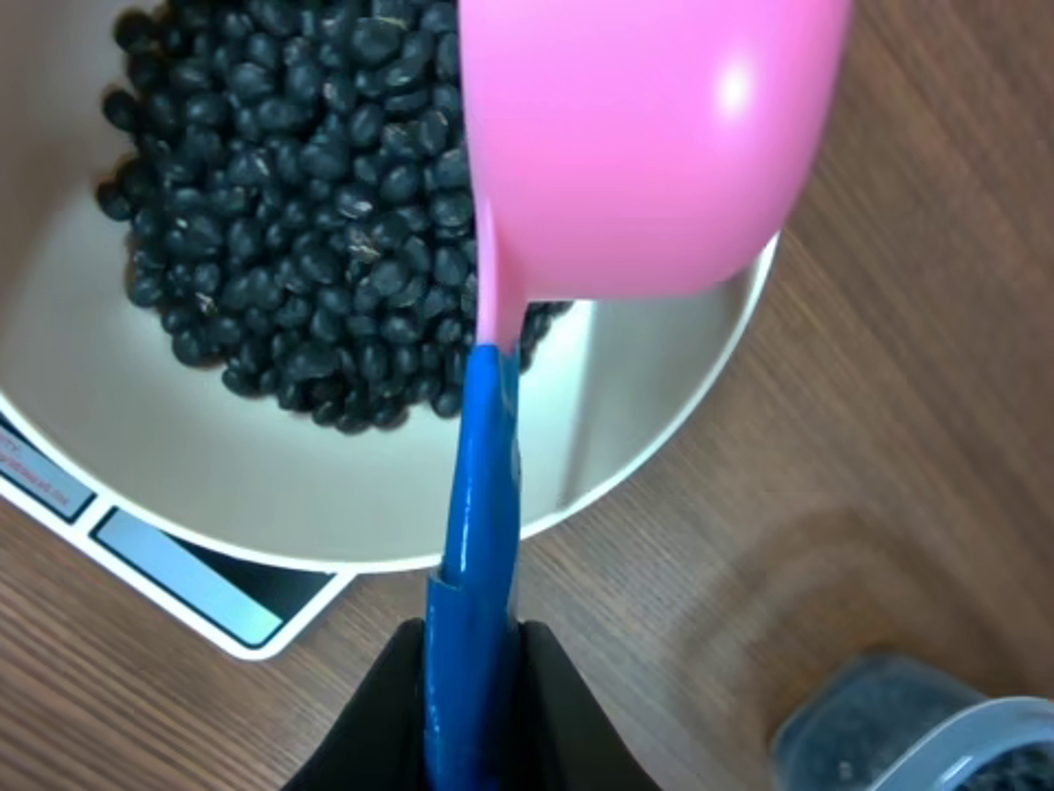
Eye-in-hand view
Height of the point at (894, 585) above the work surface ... 0.0 centimetres.
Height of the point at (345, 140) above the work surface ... 6.1 centimetres.
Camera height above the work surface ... 24.3 centimetres.
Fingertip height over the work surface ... 15.9 centimetres.
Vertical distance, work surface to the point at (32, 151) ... 6.9 centimetres.
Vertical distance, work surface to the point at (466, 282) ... 5.8 centimetres.
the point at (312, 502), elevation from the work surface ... 8.4 centimetres.
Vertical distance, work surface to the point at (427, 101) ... 5.9 centimetres.
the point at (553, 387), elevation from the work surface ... 6.1 centimetres.
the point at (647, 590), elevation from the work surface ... 0.0 centimetres.
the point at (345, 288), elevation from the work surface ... 6.1 centimetres.
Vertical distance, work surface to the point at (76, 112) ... 5.8 centimetres.
